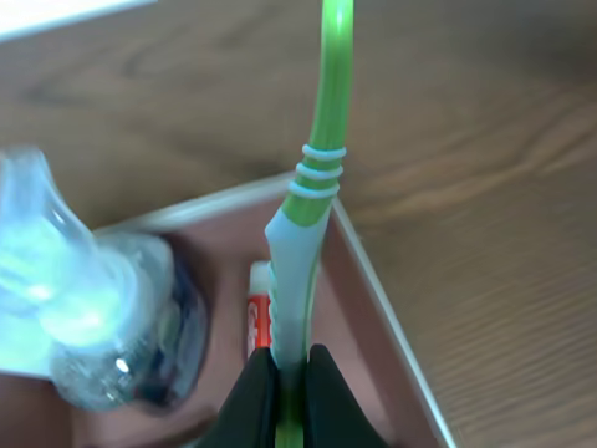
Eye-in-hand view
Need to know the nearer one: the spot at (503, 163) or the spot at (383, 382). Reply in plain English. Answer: Looks like the spot at (383, 382).
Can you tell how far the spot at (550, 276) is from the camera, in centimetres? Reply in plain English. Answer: Roughly 29.1 cm.
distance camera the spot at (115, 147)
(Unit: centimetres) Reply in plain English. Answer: The depth is 34.4 cm.
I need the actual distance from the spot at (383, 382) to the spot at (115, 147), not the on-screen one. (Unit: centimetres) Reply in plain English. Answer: approx 28.4 cm
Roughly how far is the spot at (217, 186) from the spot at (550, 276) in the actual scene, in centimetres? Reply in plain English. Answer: Roughly 25.5 cm in a straight line.
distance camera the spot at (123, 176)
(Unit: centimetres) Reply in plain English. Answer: The depth is 33.0 cm.
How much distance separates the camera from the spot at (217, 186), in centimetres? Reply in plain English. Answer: Around 32.5 cm.
